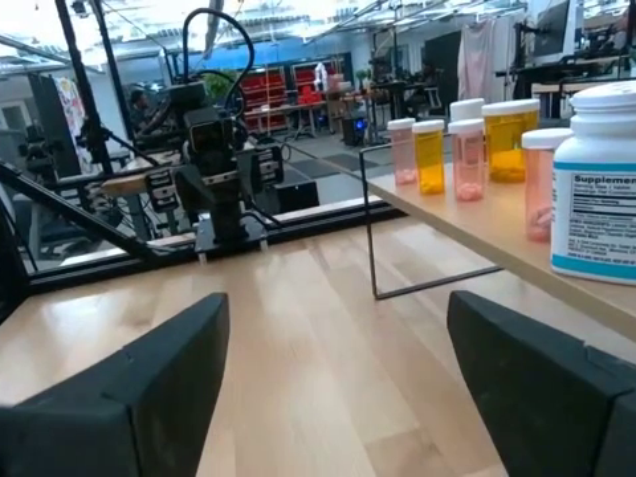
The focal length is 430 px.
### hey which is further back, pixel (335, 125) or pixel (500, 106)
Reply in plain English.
For pixel (335, 125) versus pixel (500, 106), the deeper object is pixel (335, 125).

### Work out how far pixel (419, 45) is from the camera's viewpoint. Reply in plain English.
The distance from the camera to pixel (419, 45) is 188.2 inches.

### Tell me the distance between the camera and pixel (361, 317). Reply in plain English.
The camera's distance to pixel (361, 317) comes out to 19.2 inches.

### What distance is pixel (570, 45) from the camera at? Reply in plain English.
The distance between the lens and pixel (570, 45) is 135.3 inches.

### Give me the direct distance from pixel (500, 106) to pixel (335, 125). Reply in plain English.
distance from pixel (500, 106) to pixel (335, 125) is roughly 186.5 inches

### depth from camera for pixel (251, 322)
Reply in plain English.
In this image, the depth of pixel (251, 322) is roughly 19.9 inches.

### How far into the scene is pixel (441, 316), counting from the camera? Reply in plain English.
The depth of pixel (441, 316) is 18.4 inches.

